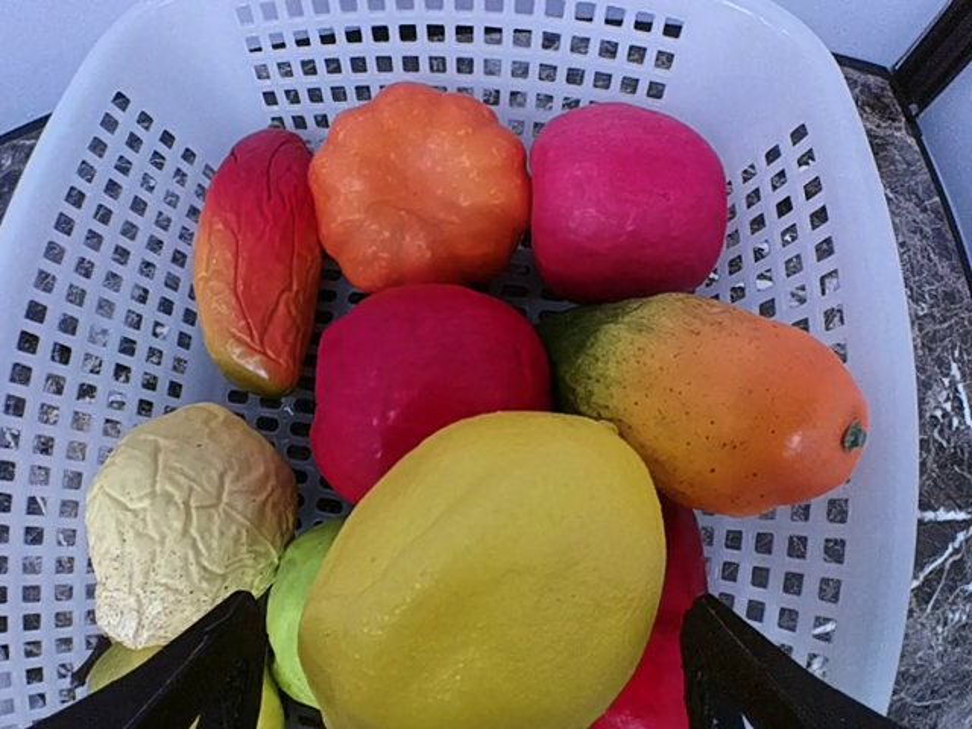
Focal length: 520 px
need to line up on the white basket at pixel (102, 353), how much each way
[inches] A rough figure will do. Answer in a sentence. Getting the TCP in line with the white basket at pixel (102, 353) takes 5 inches left and 1 inch up.
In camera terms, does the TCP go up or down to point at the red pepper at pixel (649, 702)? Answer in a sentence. In my own camera frame, to point at the red pepper at pixel (649, 702) I have to go down.
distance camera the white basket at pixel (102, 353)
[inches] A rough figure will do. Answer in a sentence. In this image, the depth of the white basket at pixel (102, 353) is roughly 6 inches.
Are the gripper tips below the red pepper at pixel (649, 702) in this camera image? No.
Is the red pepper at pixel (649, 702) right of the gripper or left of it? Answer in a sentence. The lateral correction needed for the red pepper at pixel (649, 702) is to the right.
